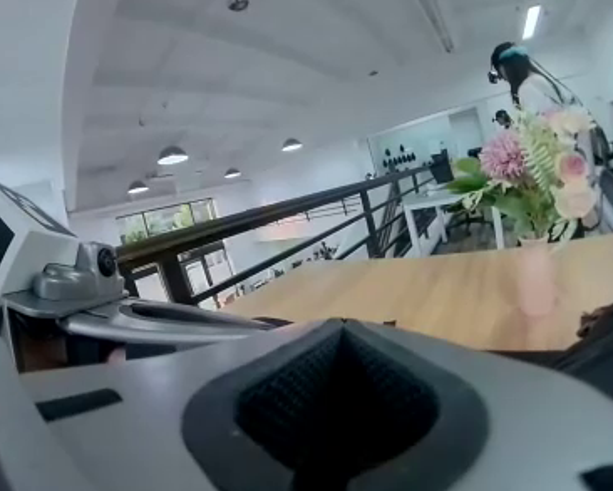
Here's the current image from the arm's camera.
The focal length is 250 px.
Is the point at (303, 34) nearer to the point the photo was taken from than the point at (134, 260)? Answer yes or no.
no
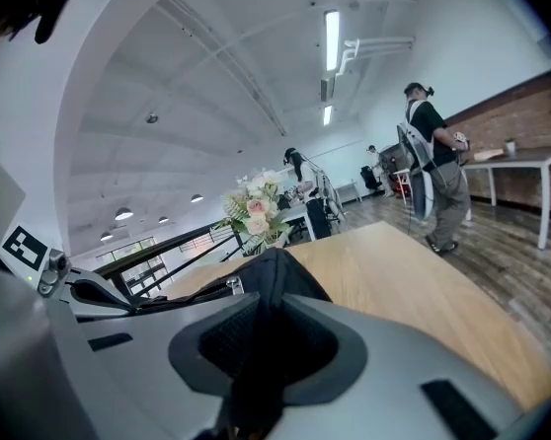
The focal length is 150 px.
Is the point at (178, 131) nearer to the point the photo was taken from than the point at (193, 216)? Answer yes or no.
yes
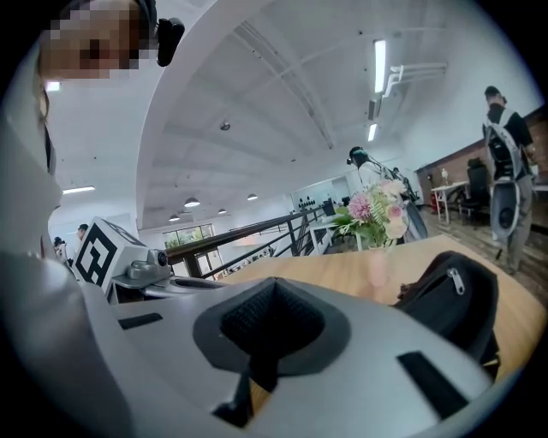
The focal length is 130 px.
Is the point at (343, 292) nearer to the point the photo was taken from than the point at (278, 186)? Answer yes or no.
yes
